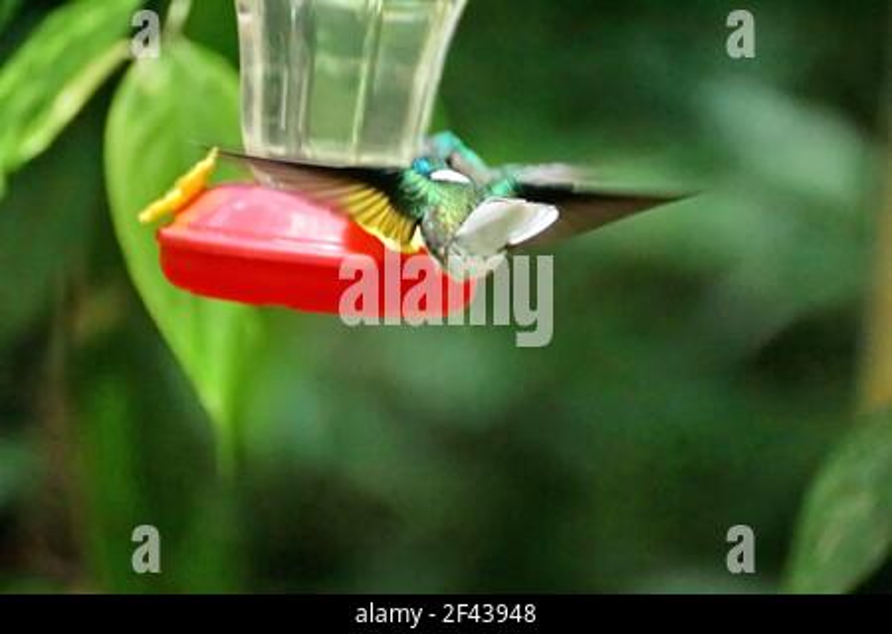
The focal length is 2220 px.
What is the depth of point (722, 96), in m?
0.884
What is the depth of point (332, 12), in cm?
85.2
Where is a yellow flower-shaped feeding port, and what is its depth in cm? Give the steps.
Location: (183, 191)
Opposite edges: (141, 222), (219, 157)
Size in pixels = √((219 − 141)² + (222 − 157)²) = 102 px
True size ≈ 3.8 cm
Distance = focal length × true size / size in pixels = 2220 × 3.8 / 102 = 82.7 cm
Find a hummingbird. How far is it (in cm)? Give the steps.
Location: (460, 201)
Opposite edges: (223, 153), (674, 201)
Size in pixels = √((674 − 223)² + (201 − 153)²) = 454 px
True size ≈ 17.1 cm
Distance = focal length × true size / size in pixels = 2220 × 17.1 / 454 = 83.6 cm
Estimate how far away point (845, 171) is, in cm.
88.7
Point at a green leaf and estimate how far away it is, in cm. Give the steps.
Location: (145, 173)
Opposite edges: (165, 46), (228, 450)
Size in pixels = √((228 − 165)² + (450 − 46)²) = 409 px
True size ≈ 16.1 cm
Distance = focal length × true size / size in pixels = 2220 × 16.1 / 409 = 87.4 cm
